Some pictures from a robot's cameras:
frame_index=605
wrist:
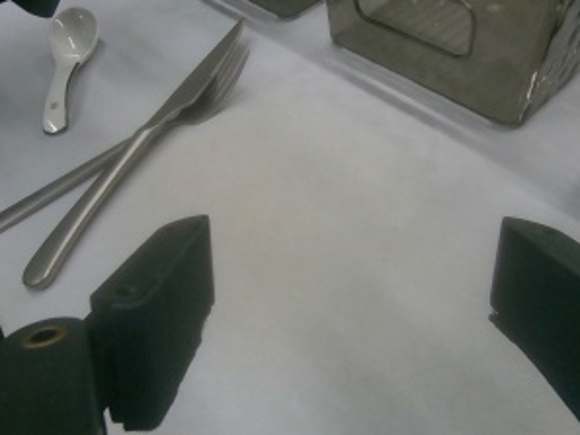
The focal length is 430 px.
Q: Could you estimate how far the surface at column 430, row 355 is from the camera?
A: 6.6 inches
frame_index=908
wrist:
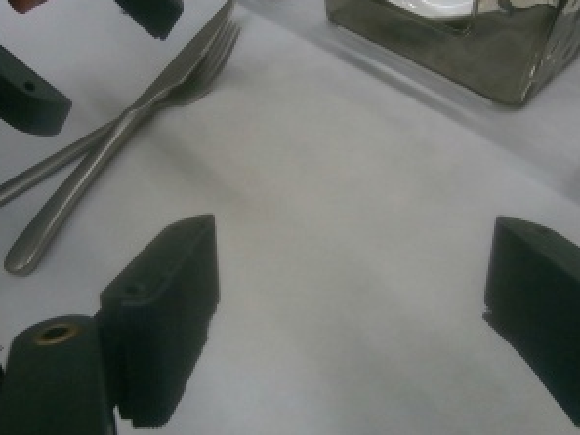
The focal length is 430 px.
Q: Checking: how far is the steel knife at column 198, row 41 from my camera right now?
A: 11.0 inches
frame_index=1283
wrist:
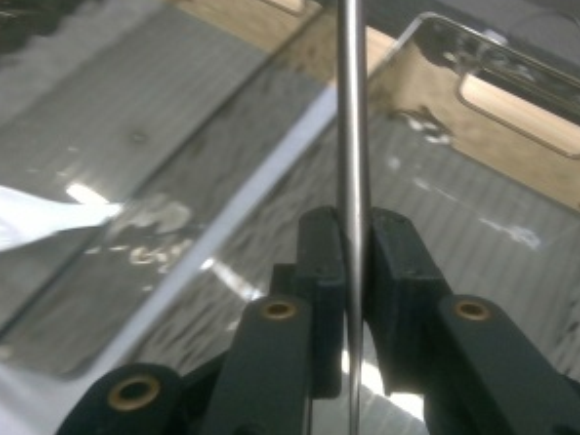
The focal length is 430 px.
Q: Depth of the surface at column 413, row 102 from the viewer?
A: 11.1 inches
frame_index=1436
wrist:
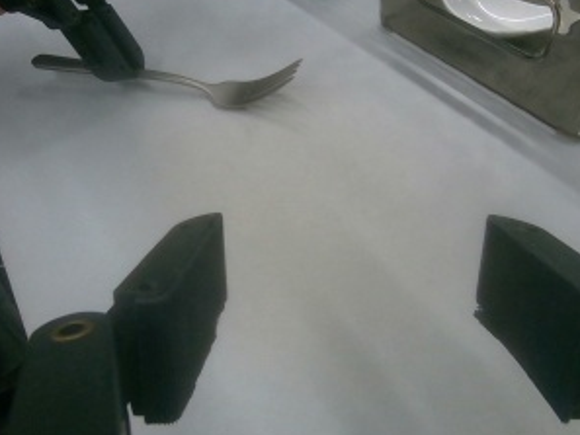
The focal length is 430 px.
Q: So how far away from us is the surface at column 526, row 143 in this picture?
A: 8.2 inches
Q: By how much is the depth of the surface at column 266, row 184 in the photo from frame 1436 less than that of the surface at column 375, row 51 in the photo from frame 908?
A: 1.7 inches
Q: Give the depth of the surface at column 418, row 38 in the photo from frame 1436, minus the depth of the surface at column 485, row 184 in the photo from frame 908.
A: 2.1 inches
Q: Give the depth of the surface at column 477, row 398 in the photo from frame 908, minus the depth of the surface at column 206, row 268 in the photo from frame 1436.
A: 2.4 inches
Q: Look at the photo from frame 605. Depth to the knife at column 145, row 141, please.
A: 10.3 inches
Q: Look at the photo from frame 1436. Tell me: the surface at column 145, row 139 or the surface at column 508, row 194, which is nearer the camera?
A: The surface at column 508, row 194
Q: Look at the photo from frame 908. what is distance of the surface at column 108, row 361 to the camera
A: 2.7 inches
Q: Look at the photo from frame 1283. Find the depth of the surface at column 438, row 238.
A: 9.8 inches
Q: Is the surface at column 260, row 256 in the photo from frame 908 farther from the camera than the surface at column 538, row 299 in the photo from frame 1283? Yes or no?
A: No
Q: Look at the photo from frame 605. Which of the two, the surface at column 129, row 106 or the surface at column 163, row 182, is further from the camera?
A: The surface at column 129, row 106
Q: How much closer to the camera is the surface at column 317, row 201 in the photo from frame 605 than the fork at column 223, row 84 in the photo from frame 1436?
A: 1.7 inches
